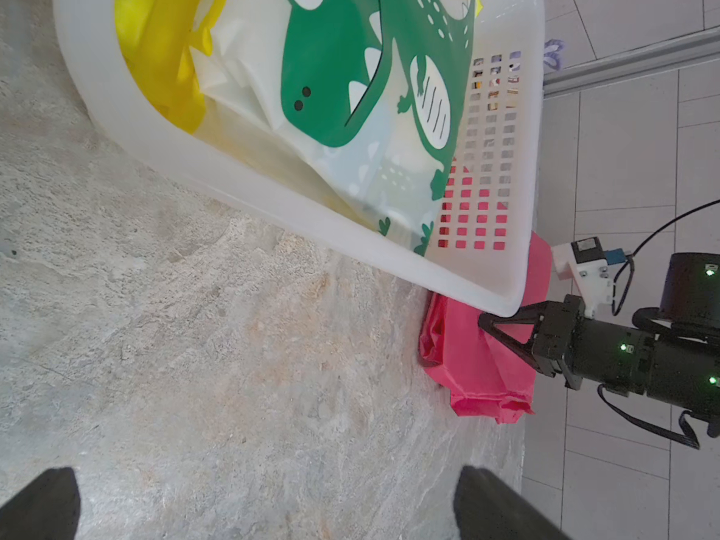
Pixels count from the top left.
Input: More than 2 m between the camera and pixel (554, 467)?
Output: No
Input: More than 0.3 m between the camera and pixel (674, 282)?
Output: Yes
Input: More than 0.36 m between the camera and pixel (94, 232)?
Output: No
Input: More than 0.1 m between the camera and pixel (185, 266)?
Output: Yes
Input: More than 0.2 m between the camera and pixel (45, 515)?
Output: No
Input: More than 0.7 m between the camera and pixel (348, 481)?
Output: No
